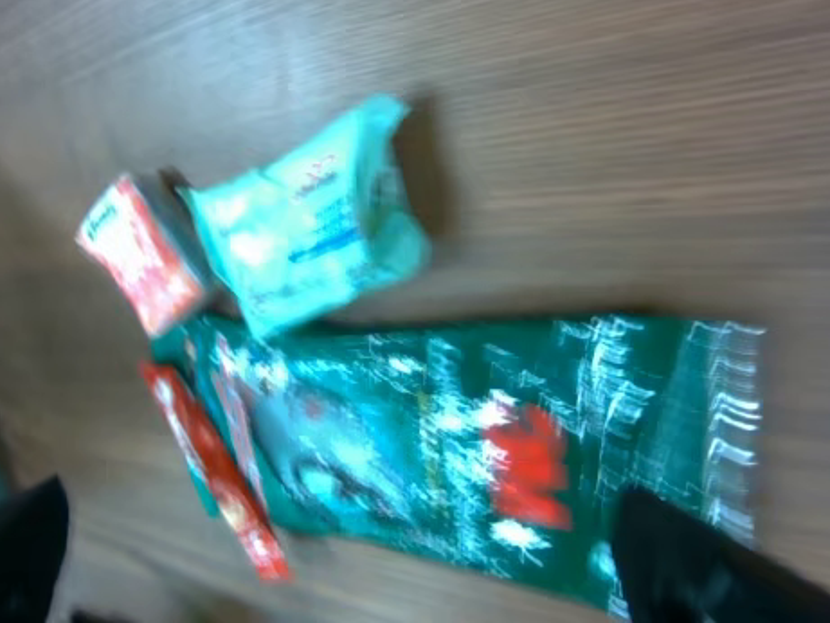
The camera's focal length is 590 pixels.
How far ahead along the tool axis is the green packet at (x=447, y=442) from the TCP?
14.0 cm
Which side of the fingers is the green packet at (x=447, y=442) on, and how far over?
right 4.7 cm
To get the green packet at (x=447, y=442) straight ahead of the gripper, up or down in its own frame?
down
